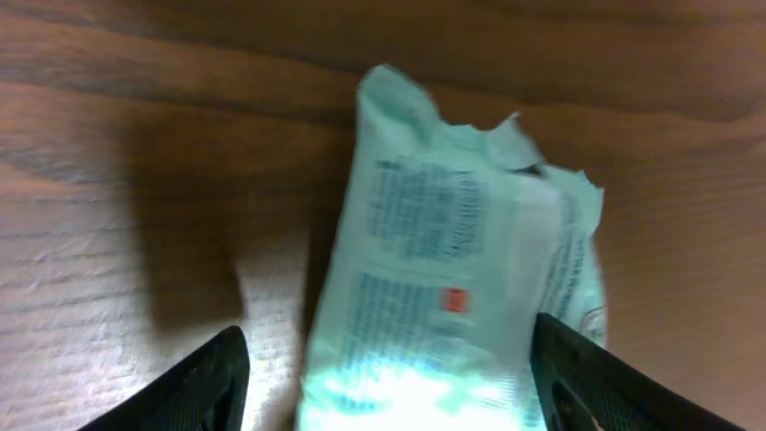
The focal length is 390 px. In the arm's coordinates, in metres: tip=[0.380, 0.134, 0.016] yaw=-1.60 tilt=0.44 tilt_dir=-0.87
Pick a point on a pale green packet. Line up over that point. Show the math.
Pale green packet: at (455, 275)
Where the gripper would land: (377, 355)
Error right in the image ≈ 0.018 m
Error up in the image ≈ 0.020 m
Image right, in the arm's axes = (cos(yaw), sin(yaw)) = (cos(-1.60), sin(-1.60)) = (-0.029, -1.000)
Image up, in the arm's axes = (-sin(yaw), cos(yaw)) = (1.000, -0.029)
Move = error right · image right + error up · image up = 0.018 · (-0.029, -1.000) + 0.020 · (1.000, -0.029) = (0.019, -0.019) m
New position = tip + move = (0.380, 0.134) + (0.019, -0.019) = (0.399, 0.115) m
Length of the move = √(0.019² + (-0.019)²) = 0.027 m
Lined up before moving (within 0.02 m)? 0.027 ≥ 0.02, so no
